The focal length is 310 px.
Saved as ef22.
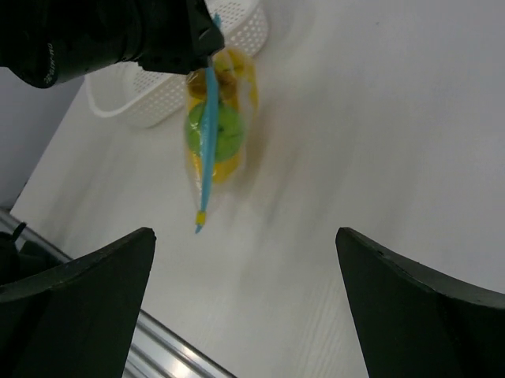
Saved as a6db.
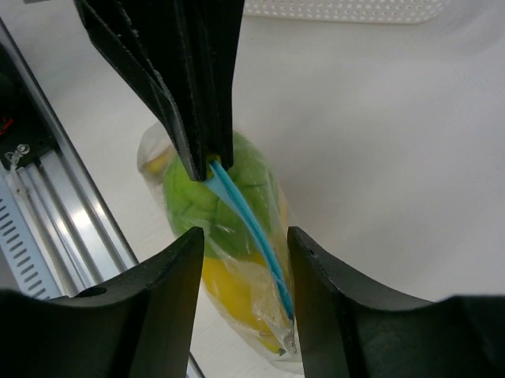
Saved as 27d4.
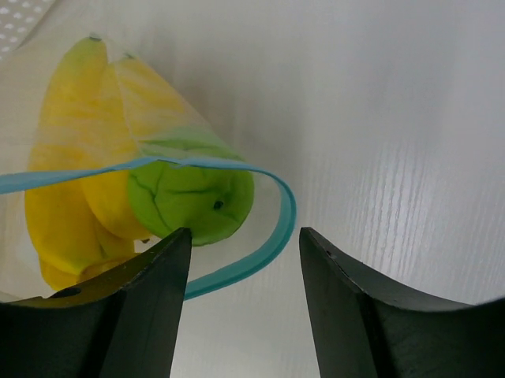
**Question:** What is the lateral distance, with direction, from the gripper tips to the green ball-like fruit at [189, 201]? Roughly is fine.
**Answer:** The lateral shift required before the jaws line up with the green ball-like fruit at [189, 201] is 3 cm left.

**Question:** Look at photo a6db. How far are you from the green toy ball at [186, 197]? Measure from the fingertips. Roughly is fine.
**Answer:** Distance from the claw tips to the green toy ball at [186, 197] is estimated at 3 cm.

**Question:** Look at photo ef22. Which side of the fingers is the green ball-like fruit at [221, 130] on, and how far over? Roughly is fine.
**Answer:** For the fingers to line up with the green ball-like fruit at [221, 130], the hand should shift 3 cm left.

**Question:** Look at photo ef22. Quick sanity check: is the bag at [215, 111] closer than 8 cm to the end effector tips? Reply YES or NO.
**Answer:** NO

